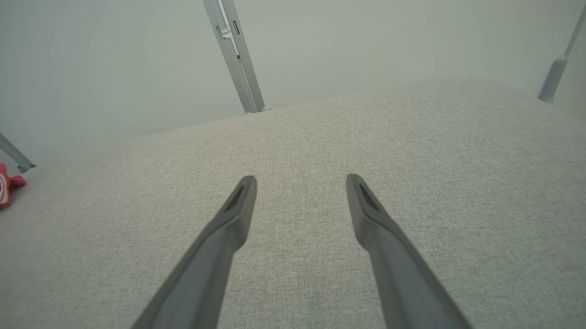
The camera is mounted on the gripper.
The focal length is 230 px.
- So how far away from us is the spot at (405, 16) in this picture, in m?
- About 0.594 metres from the camera.
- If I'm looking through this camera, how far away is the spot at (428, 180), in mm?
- Around 217 millimetres.
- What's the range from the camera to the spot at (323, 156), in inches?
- The camera is 10.7 inches from the spot at (323, 156).
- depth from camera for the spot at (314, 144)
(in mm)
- The depth is 297 millimetres.
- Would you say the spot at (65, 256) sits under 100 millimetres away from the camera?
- No
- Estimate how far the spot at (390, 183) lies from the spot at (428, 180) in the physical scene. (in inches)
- roughly 1.4 inches
